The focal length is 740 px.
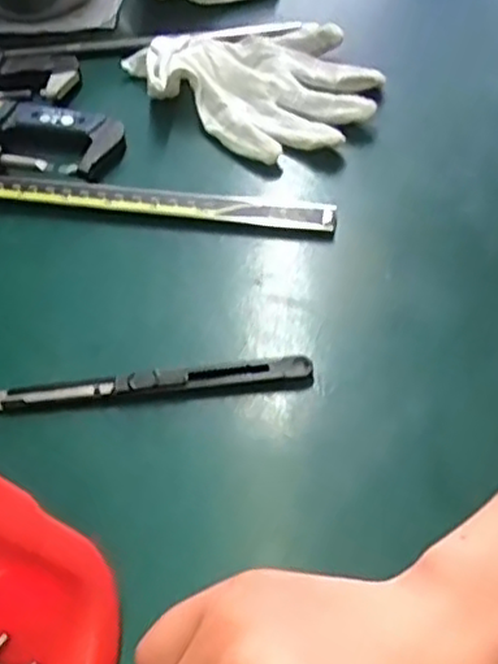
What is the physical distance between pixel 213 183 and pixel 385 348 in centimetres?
15.2

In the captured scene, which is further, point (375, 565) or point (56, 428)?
point (56, 428)

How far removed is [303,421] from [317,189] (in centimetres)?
14.1

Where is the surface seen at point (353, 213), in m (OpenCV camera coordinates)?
(0.055, -0.062, 0.384)

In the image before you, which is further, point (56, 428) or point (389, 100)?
point (389, 100)

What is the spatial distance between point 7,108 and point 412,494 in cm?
31.4

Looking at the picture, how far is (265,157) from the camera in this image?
15.79 inches

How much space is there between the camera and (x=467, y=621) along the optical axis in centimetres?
20.3

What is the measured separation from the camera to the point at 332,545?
0.295 meters

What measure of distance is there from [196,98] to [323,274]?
0.466 ft

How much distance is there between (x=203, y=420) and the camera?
32.1 cm

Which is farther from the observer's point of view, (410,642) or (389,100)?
(389,100)

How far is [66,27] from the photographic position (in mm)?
495

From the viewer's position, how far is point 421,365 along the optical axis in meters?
0.333

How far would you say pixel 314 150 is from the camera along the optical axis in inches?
16.01

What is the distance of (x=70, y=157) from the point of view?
413 mm

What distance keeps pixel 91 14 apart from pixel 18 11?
0.156 feet

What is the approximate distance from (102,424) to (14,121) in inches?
8.06

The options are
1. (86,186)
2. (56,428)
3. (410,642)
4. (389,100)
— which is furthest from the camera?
(389,100)

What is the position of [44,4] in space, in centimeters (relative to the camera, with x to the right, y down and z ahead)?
(-13.8, -22.2, 49.3)

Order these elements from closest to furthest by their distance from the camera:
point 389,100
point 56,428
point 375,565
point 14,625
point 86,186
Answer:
point 14,625 → point 375,565 → point 56,428 → point 86,186 → point 389,100

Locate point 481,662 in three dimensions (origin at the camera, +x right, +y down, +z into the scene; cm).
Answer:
(6.1, 8.6, 19.5)

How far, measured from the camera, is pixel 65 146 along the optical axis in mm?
415
